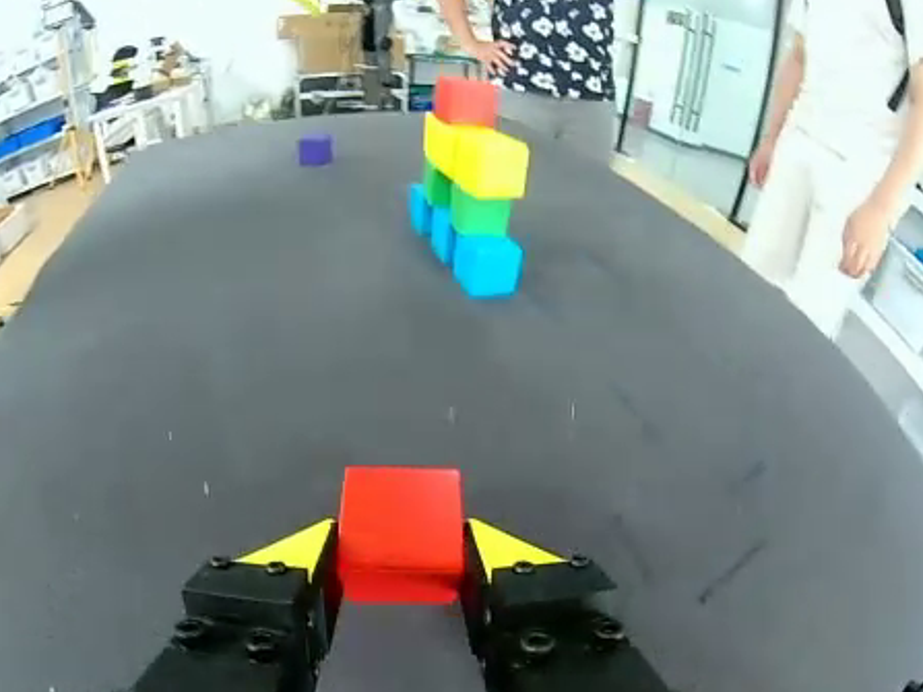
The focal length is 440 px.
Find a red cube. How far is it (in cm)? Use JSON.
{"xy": [399, 515], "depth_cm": 10.0}
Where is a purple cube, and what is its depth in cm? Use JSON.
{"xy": [312, 149], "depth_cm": 43.1}
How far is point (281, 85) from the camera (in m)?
3.146
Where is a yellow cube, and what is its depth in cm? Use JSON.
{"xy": [492, 164], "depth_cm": 21.3}
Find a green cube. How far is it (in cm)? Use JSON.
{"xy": [482, 217], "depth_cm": 24.1}
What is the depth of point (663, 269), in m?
0.313
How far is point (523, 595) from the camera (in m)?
0.069
